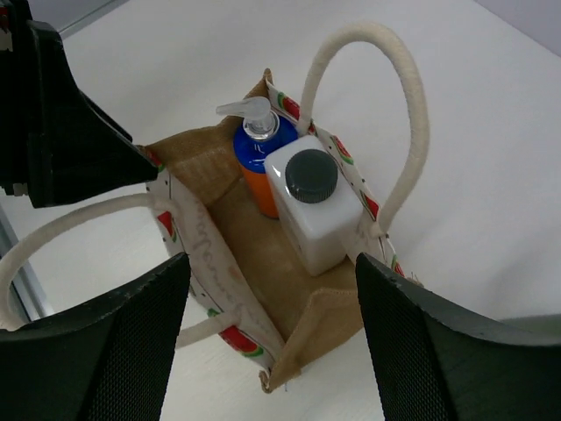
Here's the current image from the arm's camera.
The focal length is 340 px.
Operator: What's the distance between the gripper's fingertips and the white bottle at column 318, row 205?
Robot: 0.095 m.
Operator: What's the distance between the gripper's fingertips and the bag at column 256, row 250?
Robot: 0.246 m.
